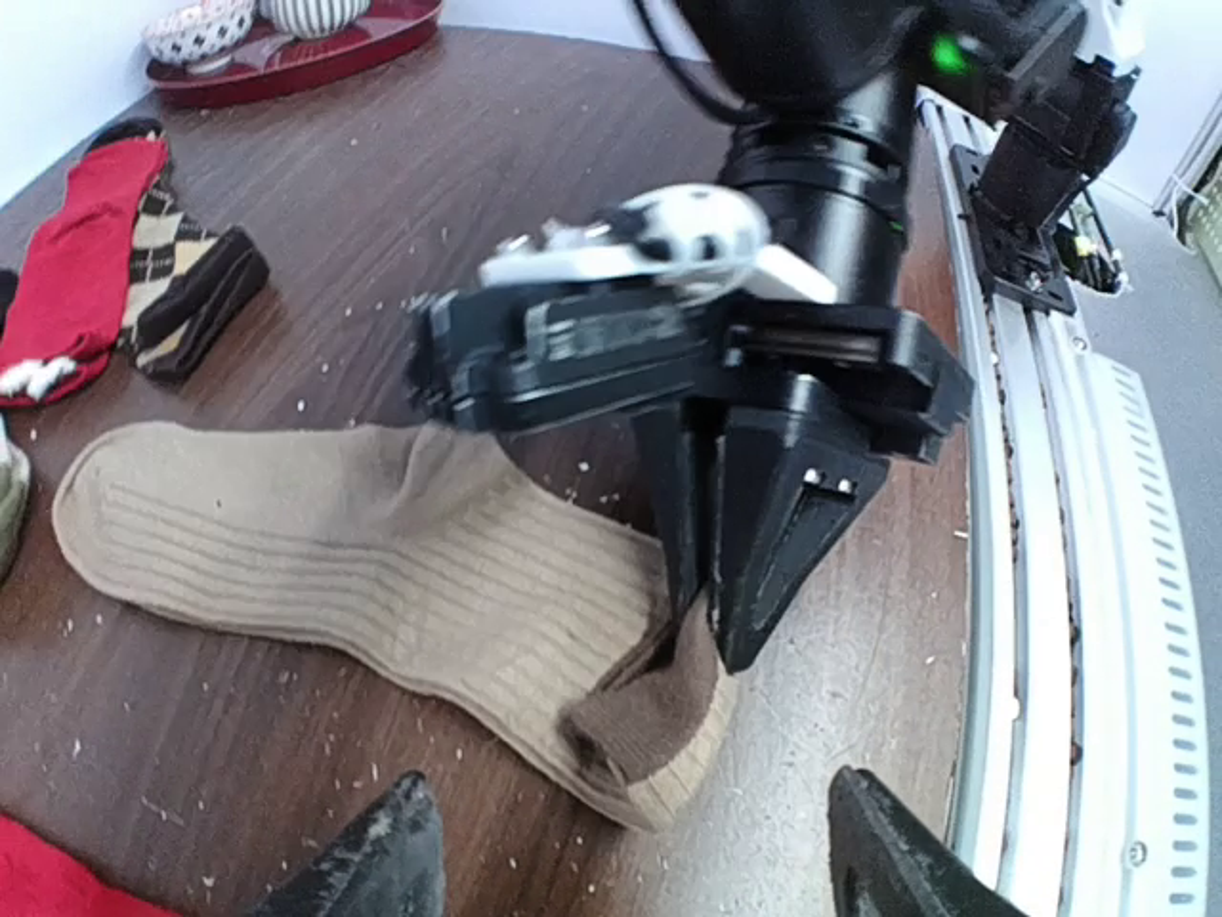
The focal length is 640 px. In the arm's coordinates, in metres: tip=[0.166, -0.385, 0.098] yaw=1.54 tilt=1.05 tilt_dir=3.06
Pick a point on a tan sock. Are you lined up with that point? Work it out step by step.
Tan sock: at (401, 549)
Going straight down, the gripper lands at: (608, 836)
Offset right in the image: about -0.071 m
Offset up in the image: about 0.085 m
Image right, in the arm's axes = (cos(yaw), sin(yaw)) = (cos(1.54), sin(1.54)) = (0.031, 1.000)
Image up, in the arm's axes = (-sin(yaw), cos(yaw)) = (-1.000, 0.031)
Move = offset right * image right + offset up * image up = -0.071 * (0.031, 1.000) + 0.085 * (-1.000, 0.031) = (-0.087, -0.068) m
New position = tip + move = (0.166, -0.385) + (-0.087, -0.068) = (0.079, -0.453) m
Distance to move = sqrt((-0.087)^2 + (-0.068)^2) = 0.110 m
Lined up (within 0.02 m)? 0.110 >= 0.02, so no
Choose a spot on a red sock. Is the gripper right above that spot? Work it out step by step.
Red sock: at (117, 176)
Going straight down, the gripper lands at: (608, 836)
Offset right in the image: about -0.321 m
Offset up in the image: about 0.303 m
Image right, in the arm's axes = (cos(yaw), sin(yaw)) = (cos(1.54), sin(1.54)) = (0.031, 1.000)
Image up, in the arm's axes = (-sin(yaw), cos(yaw)) = (-1.000, 0.031)
Move = offset right * image right + offset up * image up = -0.321 * (0.031, 1.000) + 0.303 * (-1.000, 0.031) = (-0.313, -0.312) m
New position = tip + move = (0.166, -0.385) + (-0.313, -0.312) = (-0.147, -0.697) m
Distance to move = sqrt((-0.313)^2 + (-0.312)^2) = 0.442 m
Lined up (within 0.02 m)? 0.442 >= 0.02, so no
